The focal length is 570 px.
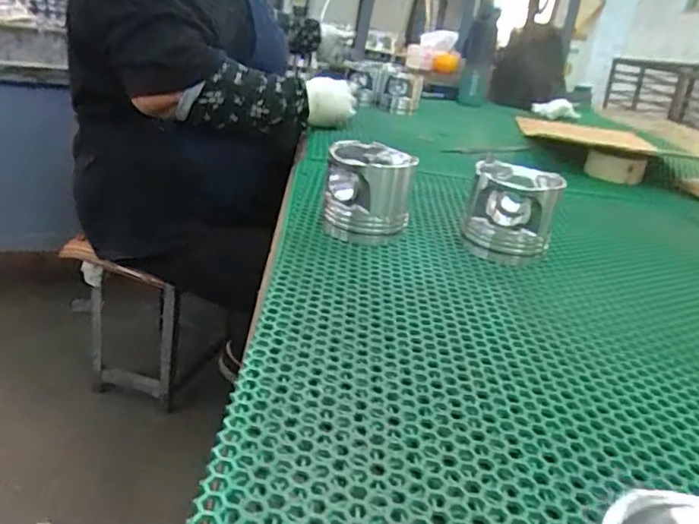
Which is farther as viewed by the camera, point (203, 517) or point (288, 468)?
point (288, 468)

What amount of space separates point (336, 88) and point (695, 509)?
37.51 inches

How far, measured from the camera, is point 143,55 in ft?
2.780

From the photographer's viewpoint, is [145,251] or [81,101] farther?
[145,251]

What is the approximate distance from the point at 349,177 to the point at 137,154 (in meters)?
0.540

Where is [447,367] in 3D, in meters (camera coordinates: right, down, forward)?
(0.072, 0.077, 0.414)

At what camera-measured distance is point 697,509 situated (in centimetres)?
20.4

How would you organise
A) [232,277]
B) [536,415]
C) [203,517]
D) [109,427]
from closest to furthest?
[203,517], [536,415], [232,277], [109,427]

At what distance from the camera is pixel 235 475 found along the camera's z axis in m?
0.300

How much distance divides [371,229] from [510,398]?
0.828ft

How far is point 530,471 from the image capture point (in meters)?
0.327

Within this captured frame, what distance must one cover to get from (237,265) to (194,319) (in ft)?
1.707

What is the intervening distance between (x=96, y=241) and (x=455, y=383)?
0.905 metres

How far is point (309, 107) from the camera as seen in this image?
0.974m

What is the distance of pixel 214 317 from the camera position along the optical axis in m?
1.498

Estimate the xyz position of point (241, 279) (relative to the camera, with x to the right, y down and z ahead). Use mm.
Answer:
(-205, 34, 1070)

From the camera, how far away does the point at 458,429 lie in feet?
1.159

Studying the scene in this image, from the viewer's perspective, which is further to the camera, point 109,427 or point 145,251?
point 109,427

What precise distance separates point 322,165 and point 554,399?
0.549 m

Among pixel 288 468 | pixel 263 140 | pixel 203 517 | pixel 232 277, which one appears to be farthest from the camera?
pixel 232 277

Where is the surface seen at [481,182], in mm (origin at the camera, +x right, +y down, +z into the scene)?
(137, -82, 585)

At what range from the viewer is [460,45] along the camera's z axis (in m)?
1.657

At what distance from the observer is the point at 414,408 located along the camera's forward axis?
368 mm
